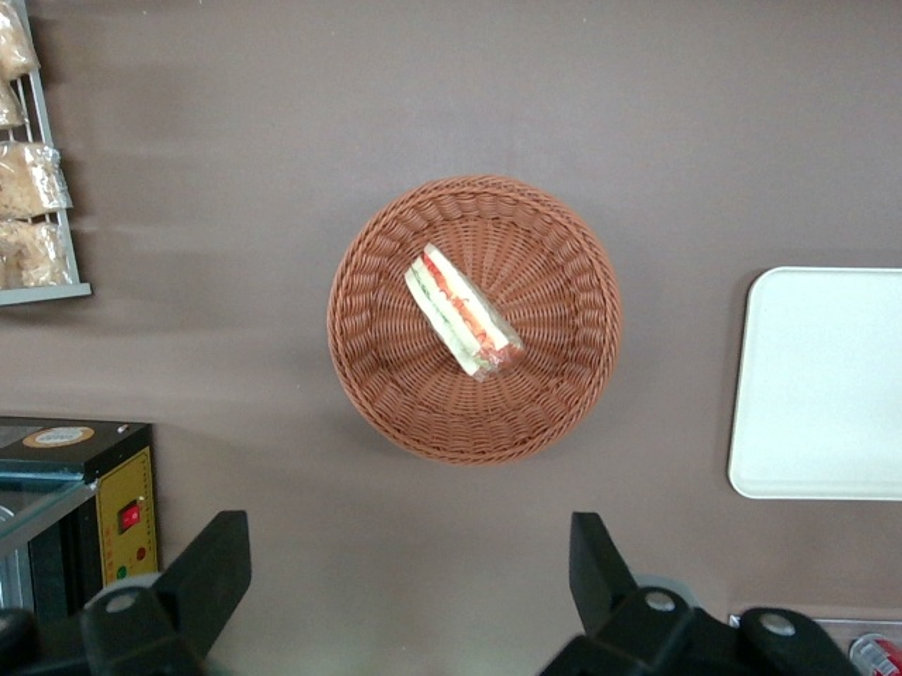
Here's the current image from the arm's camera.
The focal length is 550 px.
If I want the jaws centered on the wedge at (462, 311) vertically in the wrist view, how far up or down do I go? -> Measured in the wrist cam image, the wedge at (462, 311)'s vertical distance from the end effector's aim line is 2.6 cm up.
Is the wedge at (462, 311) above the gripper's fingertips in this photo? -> Yes.
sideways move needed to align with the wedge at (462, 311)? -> The left/right displacement of the wedge at (462, 311) relative to the tool tip is 2.2 cm right.
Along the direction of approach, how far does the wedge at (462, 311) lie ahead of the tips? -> The gripper's remaining advance to be level with the wedge at (462, 311) is 34.5 cm.
